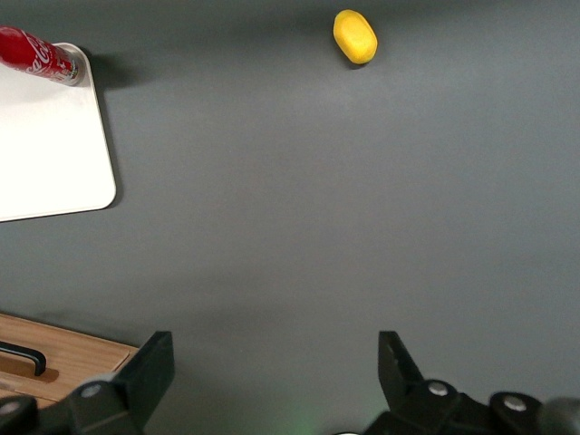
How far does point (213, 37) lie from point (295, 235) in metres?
0.355

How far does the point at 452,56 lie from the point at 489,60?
63 millimetres

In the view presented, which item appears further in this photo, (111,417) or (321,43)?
(321,43)

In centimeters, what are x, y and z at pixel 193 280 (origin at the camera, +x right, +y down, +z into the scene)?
(-18.3, 11.4, 63.5)

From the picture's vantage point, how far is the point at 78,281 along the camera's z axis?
63.2 cm

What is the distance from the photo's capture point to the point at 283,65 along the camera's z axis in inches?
22.50

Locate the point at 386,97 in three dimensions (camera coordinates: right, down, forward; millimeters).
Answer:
(155, -202, 583)

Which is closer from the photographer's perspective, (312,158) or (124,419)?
(124,419)

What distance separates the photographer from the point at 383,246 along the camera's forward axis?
630mm

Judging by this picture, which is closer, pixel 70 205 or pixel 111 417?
pixel 111 417

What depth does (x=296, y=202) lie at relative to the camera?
0.613 meters

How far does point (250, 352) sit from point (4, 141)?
565mm

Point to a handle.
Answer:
(36, 357)

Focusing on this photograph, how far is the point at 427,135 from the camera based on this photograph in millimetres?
596

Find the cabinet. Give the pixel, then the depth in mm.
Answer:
[63, 354], 578 mm

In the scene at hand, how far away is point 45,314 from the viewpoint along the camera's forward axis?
2.104 feet

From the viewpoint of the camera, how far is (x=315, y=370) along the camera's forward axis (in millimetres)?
672

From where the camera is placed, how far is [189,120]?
58.5 centimetres

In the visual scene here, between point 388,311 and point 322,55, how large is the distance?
1.532ft
